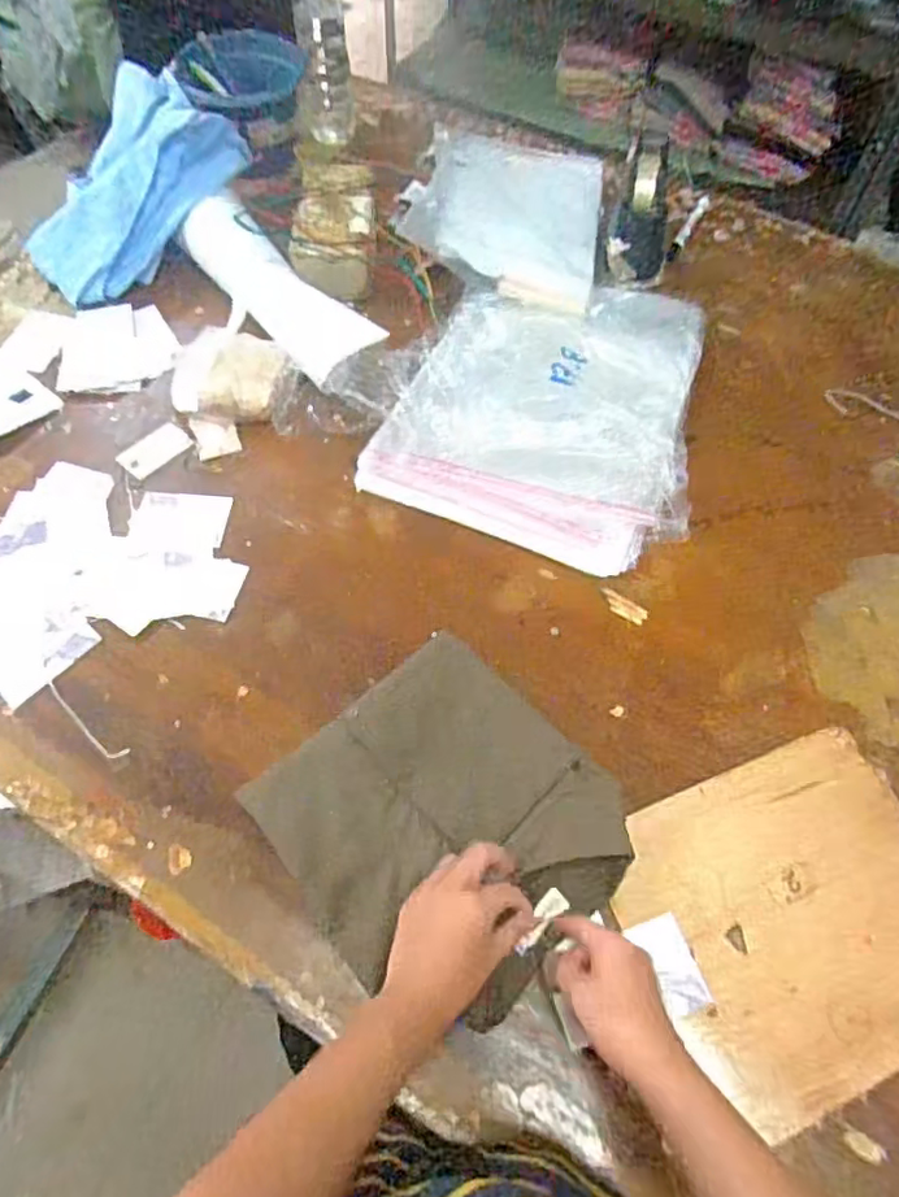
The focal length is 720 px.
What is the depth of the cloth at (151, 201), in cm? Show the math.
Endpoints: (220, 114), (65, 300)
Physical span ≈ 33.0 cm
Span in pixels = √((220 − 65)² + (300 − 114)²) = 242 px
Distance from the camera = focal length × physical span / span in pixels = 720 × 33.0 / 242 = 98.2 cm
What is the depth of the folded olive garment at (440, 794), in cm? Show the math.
Endpoints: (342, 958), (592, 758)
Physical span ≈ 27.4 cm
Span in pixels = √((592 − 342)² + (958 − 758)²) = 320 px
Distance from the camera = focal length × physical span / span in pixels = 720 × 27.4 / 320 = 61.6 cm
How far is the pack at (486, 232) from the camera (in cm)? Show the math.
Endpoints: (395, 216), (596, 258)
Physical span ≈ 28.4 cm
Span in pixels = √((596 − 395)² + (258 − 216)²) = 205 px
Distance from the camera = focal length × physical span / span in pixels = 720 × 28.4 / 205 = 99.7 cm
